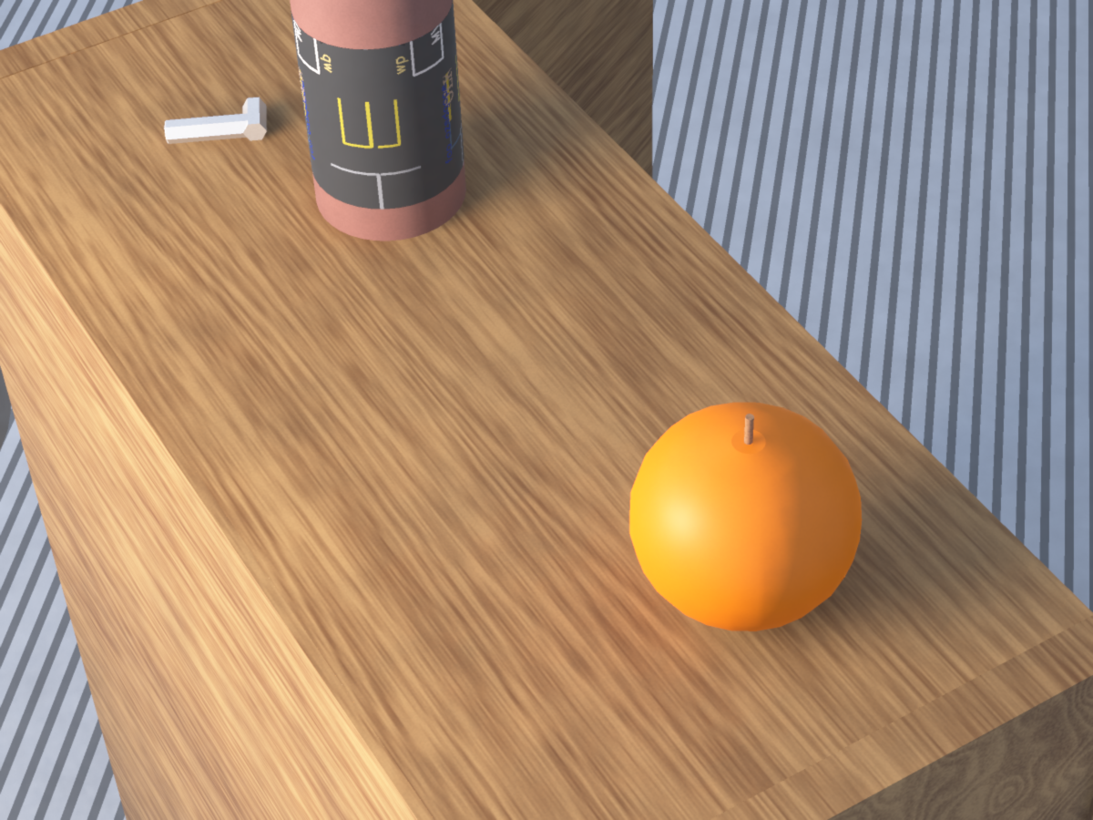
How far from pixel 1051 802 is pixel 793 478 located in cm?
14.9

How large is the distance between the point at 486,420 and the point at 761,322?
10.4cm

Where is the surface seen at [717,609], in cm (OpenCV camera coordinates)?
(5.0, 5.8, 66.3)

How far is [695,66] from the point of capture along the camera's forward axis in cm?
209.6

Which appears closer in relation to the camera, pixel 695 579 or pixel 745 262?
pixel 695 579

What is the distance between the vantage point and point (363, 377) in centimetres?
77.6

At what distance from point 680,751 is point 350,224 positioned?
25.6 cm

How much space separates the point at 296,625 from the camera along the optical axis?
2.295ft

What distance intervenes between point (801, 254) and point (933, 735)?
1269 millimetres

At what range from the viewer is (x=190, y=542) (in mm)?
781

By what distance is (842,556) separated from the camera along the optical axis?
66.4cm

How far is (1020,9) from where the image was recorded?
2142 millimetres

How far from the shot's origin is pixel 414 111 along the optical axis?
0.788 metres

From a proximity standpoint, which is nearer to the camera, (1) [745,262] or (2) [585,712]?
(2) [585,712]

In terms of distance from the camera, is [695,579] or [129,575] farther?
[129,575]

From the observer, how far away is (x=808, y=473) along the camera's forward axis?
0.657m

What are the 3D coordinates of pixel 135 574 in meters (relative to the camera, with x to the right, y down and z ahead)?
(-0.163, 0.065, 0.906)

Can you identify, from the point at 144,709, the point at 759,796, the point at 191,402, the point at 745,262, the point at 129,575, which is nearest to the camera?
the point at 759,796

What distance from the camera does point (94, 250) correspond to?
0.826 meters

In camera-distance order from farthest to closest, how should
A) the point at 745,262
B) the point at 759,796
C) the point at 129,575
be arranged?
the point at 745,262 → the point at 129,575 → the point at 759,796

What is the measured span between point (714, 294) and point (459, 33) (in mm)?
184

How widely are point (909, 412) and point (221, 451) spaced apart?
1.093 metres

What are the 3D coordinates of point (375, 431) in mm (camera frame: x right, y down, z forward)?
(-57, 7, 757)
